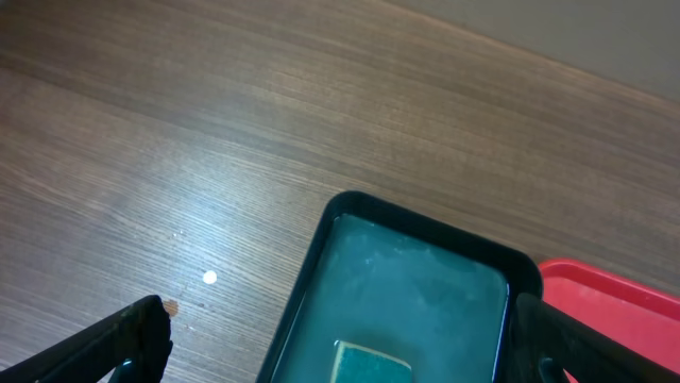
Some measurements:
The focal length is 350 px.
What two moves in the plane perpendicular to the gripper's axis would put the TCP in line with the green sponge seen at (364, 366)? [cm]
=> right: 1.9cm / down: 15.2cm
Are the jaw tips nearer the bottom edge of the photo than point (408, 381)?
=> no
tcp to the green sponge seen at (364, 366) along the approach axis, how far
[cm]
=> 9.8cm
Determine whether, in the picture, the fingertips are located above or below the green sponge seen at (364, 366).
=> above
